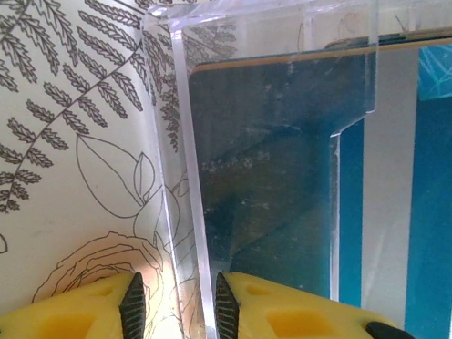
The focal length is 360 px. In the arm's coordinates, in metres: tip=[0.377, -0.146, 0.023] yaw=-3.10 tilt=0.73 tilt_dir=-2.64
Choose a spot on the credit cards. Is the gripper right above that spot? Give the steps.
Credit cards: at (436, 212)
Where the gripper would land: (163, 275)
Gap right in the picture: about 0.027 m
Gap up in the picture: about 0.026 m
Picture right, in the arm's axes = (cos(yaw), sin(yaw)) = (cos(-3.10), sin(-3.10)) = (-0.999, -0.042)
Picture up, in the arm's axes = (-sin(yaw), cos(yaw)) = (0.042, -0.999)
Move = gap right * picture right + gap up * picture up = 0.027 * (-0.999, -0.042) + 0.026 * (0.042, -0.999) = (-0.026, -0.027) m
Target = tip + move = (0.377, -0.146) + (-0.026, -0.027) = (0.351, -0.173) m
Distance to move = sqrt((-0.026)^2 + (-0.027)^2) = 0.037 m
Lined up (within 0.02 m)? 0.037 >= 0.02, so no
